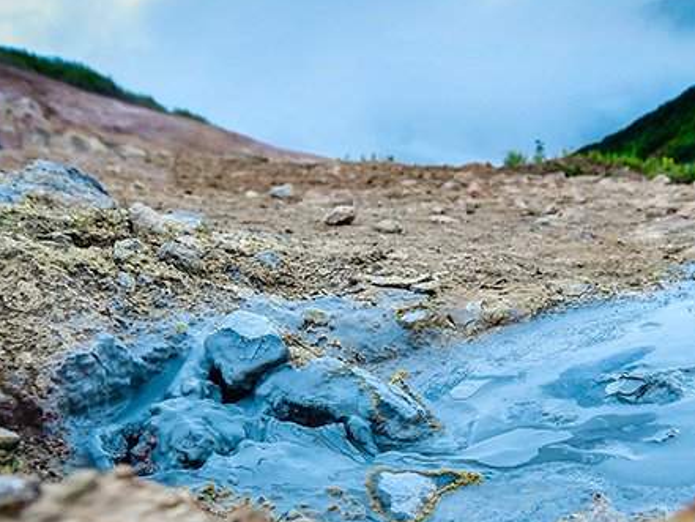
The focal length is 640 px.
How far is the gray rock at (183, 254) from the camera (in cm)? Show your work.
Edge pixels: (160, 244), (204, 266)
True size ≈ 31.2 cm
Size in pixels = sqrt((204 - 160)^2 + (266 - 244)^2) = 49 px
Depth = focal length * true size / size in pixels = 640 * 31.2 / 49 = 407.5 cm
